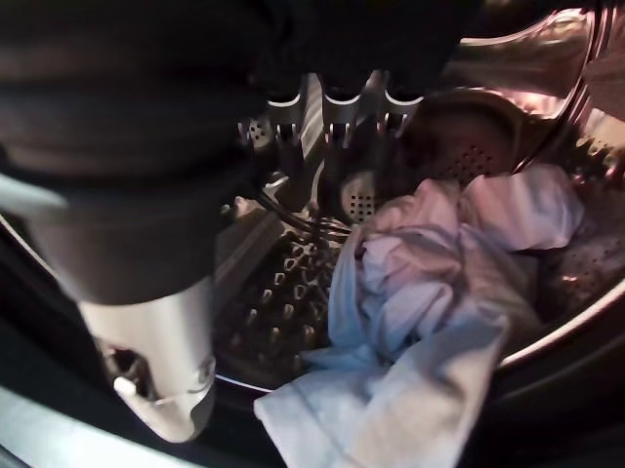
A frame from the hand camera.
Input: Depth check: which is nearer the camera, the surface at [174, 287] or the surface at [501, 48]?
[A] the surface at [501, 48]
[B] the surface at [174, 287]
Output: B
Input: What's the camera depth reading for the surface at [117, 439]?
[A] 7.1 centimetres
[B] 13.5 centimetres
[C] 3.7 centimetres
Output: B
Input: Looking at this photo, is the surface at [493, 233] or the surface at [328, 30] farther from where the picture was taken?
[A] the surface at [328, 30]
[B] the surface at [493, 233]
Output: B
Input: How far from the camera would you say the surface at [311, 50] is?
[A] 2.0 centimetres
[B] 3.7 centimetres
[C] 6.7 centimetres
[D] 12.2 centimetres
Output: C
Input: distance camera the surface at [187, 399]
[A] 16.2 centimetres
[B] 8.2 centimetres
Output: B
